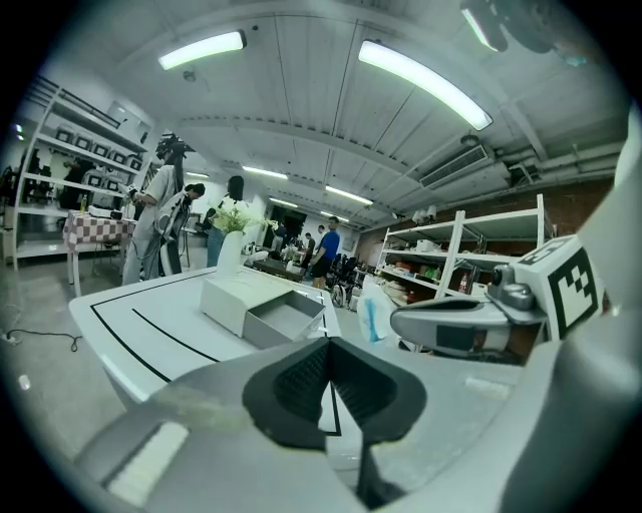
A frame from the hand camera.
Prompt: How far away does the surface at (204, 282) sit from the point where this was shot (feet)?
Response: Around 0.9 feet

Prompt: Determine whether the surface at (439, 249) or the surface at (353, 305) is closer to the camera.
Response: The surface at (439, 249)

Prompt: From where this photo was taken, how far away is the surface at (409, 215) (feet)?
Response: Around 11.1 feet

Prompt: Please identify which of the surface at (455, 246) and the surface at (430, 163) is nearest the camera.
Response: The surface at (455, 246)

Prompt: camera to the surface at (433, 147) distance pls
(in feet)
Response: Around 4.8 feet

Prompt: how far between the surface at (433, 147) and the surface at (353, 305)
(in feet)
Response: Around 9.6 feet

